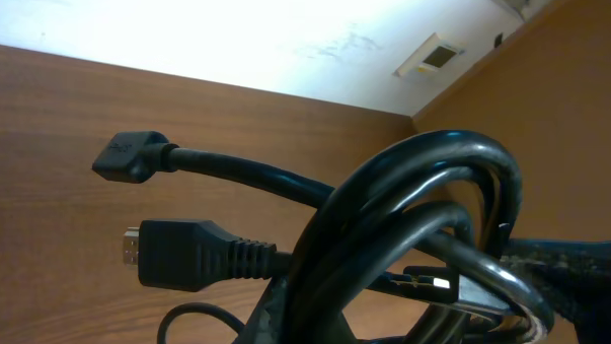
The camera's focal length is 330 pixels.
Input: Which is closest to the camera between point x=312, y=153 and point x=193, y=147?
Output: point x=193, y=147
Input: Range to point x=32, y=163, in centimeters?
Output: approx. 40.9 cm
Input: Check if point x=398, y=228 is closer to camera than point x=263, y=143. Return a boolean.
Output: true
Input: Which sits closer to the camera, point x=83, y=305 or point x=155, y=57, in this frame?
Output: point x=83, y=305
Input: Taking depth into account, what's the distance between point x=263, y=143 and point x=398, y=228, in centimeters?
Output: approx. 57.1 cm
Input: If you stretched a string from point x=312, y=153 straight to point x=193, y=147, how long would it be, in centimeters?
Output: approx. 25.3 cm
